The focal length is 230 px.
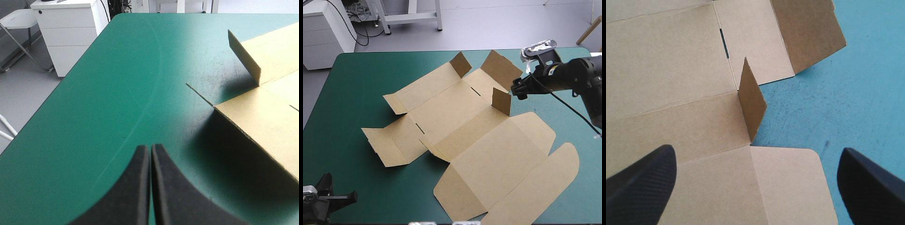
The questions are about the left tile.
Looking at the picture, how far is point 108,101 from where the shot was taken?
0.420 metres

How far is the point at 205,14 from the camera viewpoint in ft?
2.288

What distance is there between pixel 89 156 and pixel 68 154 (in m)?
0.033

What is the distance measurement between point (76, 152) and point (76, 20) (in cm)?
140.0

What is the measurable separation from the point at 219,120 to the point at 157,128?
9.9cm

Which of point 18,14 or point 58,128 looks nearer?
point 58,128

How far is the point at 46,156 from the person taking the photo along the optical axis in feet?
1.108

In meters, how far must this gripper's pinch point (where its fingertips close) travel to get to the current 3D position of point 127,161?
0.208

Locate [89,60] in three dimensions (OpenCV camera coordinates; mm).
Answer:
(-136, -93, 537)

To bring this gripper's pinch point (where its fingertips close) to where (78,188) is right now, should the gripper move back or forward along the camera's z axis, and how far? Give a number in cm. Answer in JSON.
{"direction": "forward", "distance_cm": 17.6}

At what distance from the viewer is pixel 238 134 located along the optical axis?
344 mm

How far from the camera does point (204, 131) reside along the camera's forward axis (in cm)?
35.2

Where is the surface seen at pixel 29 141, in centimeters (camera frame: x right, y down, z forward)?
(-18.3, 6.3, 36.1)

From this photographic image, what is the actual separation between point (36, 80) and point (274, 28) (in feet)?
6.217

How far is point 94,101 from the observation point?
1.387 feet

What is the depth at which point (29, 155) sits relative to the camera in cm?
34.1

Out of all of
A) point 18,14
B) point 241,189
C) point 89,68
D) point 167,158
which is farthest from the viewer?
point 18,14

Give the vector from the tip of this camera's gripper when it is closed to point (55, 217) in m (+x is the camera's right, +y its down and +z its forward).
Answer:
(-0.108, 0.103, 0.150)

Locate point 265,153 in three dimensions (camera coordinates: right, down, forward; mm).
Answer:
(159, 72, 316)

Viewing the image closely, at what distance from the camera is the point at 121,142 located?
346 millimetres

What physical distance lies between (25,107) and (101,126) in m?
1.596

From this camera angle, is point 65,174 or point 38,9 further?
point 38,9

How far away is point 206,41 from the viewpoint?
57.1 cm

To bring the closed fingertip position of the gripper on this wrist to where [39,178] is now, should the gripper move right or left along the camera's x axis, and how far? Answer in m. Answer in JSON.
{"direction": "left", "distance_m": 0.145}

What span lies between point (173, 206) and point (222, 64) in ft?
1.506

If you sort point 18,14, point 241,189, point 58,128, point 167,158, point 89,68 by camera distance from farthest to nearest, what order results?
point 18,14
point 89,68
point 58,128
point 241,189
point 167,158

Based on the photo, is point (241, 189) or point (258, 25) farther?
point (258, 25)
